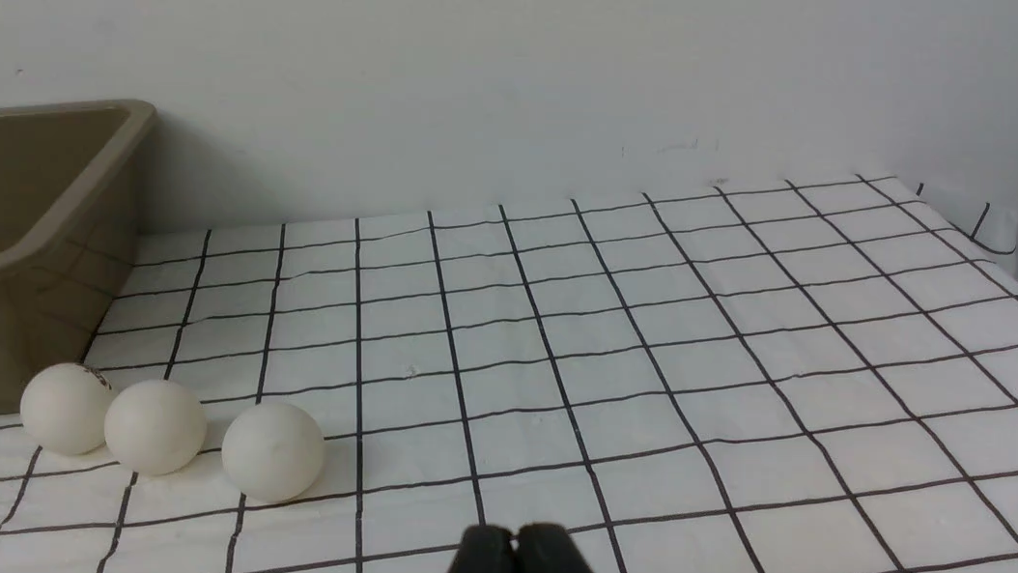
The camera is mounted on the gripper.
If the camera pans left, will the plain ball seen at (155, 416) drift toward the middle of the frame?
(A) yes
(B) no
Answer:
A
For the shortest reach from an image edge to the printed ball seen at (66, 397), should the arm enter from the right or left edge?
(A) right
(B) left
Answer:
B
